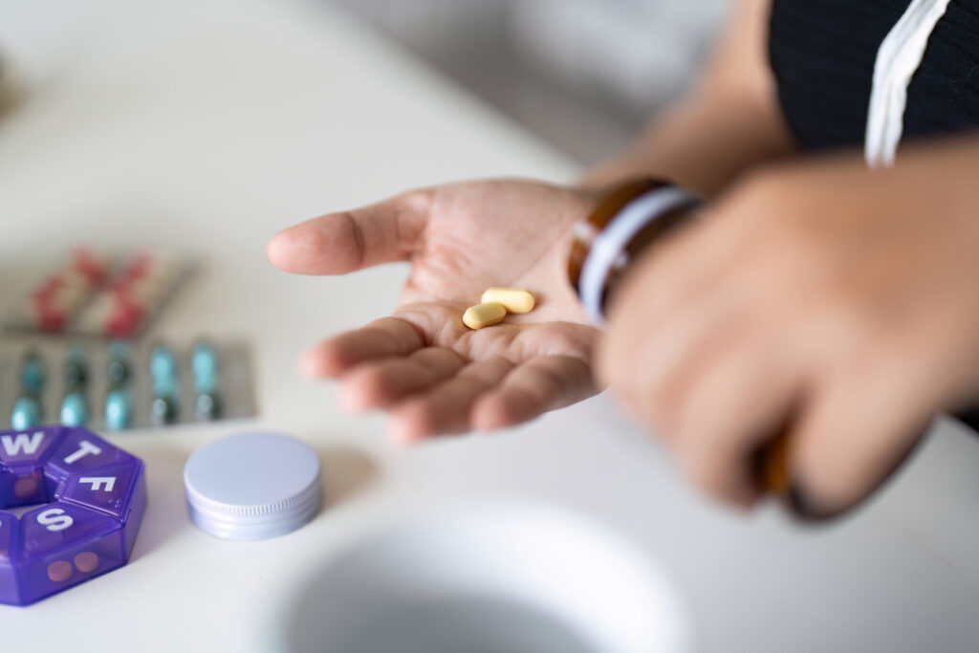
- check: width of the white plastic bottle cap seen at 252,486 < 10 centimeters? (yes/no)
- yes
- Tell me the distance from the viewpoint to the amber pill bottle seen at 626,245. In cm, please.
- That's 38.7 centimeters.
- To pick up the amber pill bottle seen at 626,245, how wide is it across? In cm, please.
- I'd say 4.2 centimeters.
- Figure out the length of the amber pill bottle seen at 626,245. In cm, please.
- Maybe 9.5 centimeters.
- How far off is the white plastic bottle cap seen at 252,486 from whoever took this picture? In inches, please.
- That's 19.5 inches.
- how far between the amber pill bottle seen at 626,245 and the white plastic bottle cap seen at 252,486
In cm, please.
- Around 17.6 centimeters.
